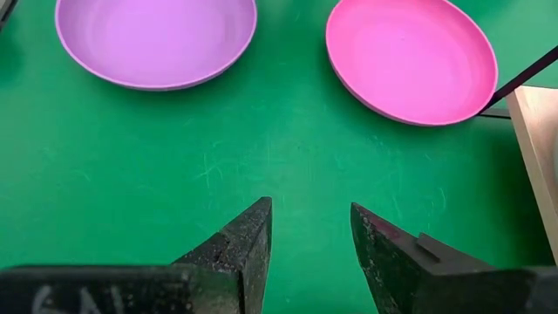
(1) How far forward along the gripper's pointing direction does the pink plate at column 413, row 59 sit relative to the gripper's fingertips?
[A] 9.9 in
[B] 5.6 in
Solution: A
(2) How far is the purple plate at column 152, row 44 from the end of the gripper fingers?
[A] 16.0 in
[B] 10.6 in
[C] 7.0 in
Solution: B
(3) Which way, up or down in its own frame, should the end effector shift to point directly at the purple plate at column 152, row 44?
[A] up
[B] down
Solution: A
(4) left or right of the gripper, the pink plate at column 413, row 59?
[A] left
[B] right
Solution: B
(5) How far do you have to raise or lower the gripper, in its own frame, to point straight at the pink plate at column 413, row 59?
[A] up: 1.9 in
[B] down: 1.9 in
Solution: A
